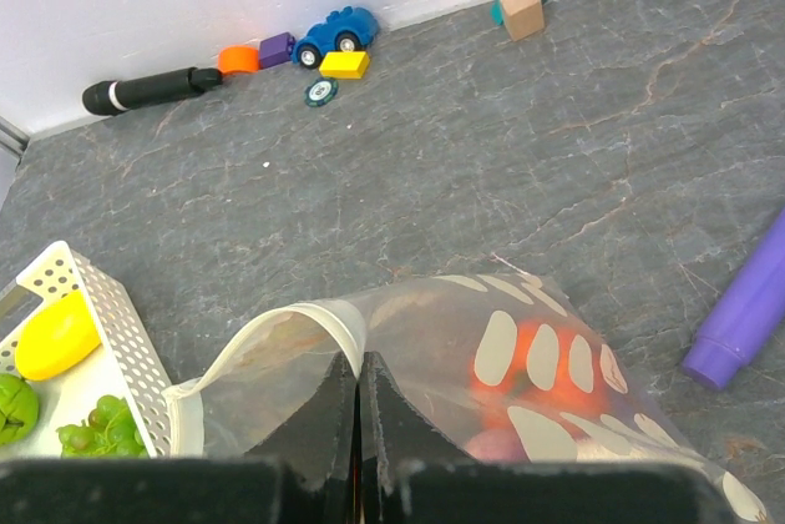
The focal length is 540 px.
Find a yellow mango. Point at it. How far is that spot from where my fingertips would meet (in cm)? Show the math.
Where the fingertips would meet: pixel (359, 361), depth ≈ 15.0 cm
Yellow mango: pixel (61, 337), depth ≈ 51.4 cm
Ahead = object depth - fingertip depth = 51.4 - 15.0 = 36.4 cm
Right of the fingertips ≈ -29.0 cm
Down from the fingertips ≈ 1.8 cm
Straight-line distance = sqrt(ahead^2 + right^2 + down^2) = sqrt(36.4^2 + (-29.0)^2 + 1.8^2) = 46.6 cm
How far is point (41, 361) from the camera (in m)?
0.519
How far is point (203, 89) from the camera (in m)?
0.663
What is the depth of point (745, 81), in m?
0.393
